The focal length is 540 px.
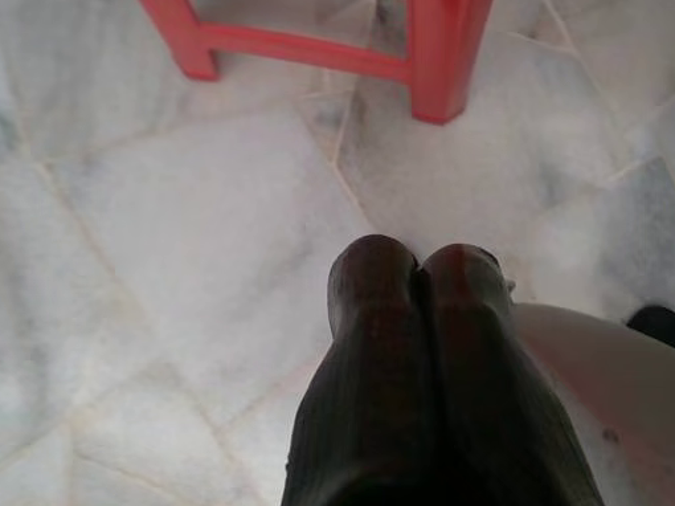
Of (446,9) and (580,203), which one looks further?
(580,203)

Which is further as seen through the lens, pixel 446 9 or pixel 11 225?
pixel 11 225

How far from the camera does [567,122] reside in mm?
621

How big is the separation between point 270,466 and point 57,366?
292 millimetres

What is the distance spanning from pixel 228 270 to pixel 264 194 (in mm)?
103

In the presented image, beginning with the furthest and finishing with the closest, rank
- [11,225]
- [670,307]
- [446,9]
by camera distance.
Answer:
[11,225] > [670,307] > [446,9]

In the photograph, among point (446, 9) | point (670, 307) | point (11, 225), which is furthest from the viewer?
point (11, 225)

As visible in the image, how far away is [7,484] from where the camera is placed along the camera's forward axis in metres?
0.694

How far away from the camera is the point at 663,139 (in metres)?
0.613

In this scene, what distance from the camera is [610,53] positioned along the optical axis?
0.617 m

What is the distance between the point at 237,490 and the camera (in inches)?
26.20

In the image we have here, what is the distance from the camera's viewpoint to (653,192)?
2.016ft

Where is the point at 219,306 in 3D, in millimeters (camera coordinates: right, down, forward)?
(-145, 65, 662)

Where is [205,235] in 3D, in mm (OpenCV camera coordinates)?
(-160, -22, 661)

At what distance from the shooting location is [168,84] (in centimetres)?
65.9

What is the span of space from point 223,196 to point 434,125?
26.8cm

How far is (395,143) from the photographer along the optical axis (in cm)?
63.6

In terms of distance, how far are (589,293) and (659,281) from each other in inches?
3.37

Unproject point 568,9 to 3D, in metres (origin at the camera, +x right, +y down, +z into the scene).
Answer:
(0.274, -0.290, 0.620)

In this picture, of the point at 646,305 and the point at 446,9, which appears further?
the point at 646,305

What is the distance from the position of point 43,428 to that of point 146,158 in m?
0.360

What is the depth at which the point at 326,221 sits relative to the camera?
2.118 ft

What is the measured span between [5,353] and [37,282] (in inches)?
3.82
